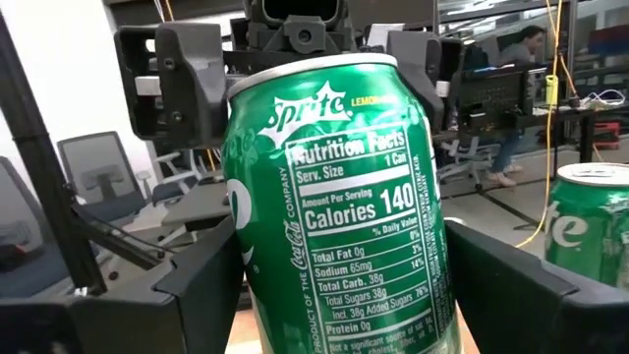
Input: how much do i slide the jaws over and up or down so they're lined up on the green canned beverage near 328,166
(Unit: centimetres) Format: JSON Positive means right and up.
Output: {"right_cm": -0.9, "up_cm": 3.2}
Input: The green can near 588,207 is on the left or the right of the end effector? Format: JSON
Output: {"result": "right"}
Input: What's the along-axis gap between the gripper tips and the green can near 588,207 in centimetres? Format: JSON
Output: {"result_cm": 10.2}
